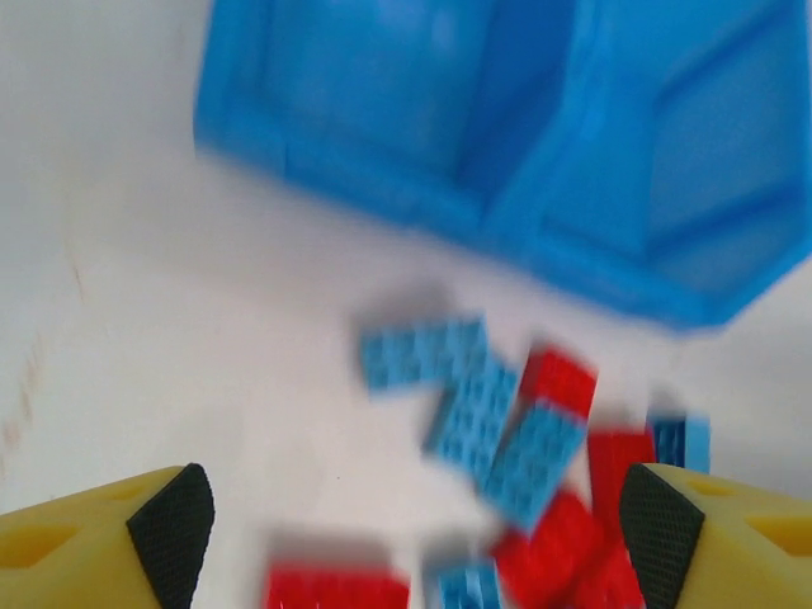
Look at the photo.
Prompt: Tapping the blue bin near (613, 146) on its right edge sends it which way, toward the centre or away from the centre of the image?
Response: toward the centre

Prompt: Would the horizontal pixel coordinate of the centre be larger than that of the blue bin near (613, 146)?
Response: no

Prompt: After a pan to centre the red lego near (553, 377) that goes twice as far as needed, on which side of centre does the red lego near (553, 377) end up, left or right?
Response: left

Prompt: Once the picture is rotated 180 degrees, which would have the smaller top-origin y pixel value, the red lego near (553, 377) or the light blue brick near (528, 470)?
Response: the light blue brick

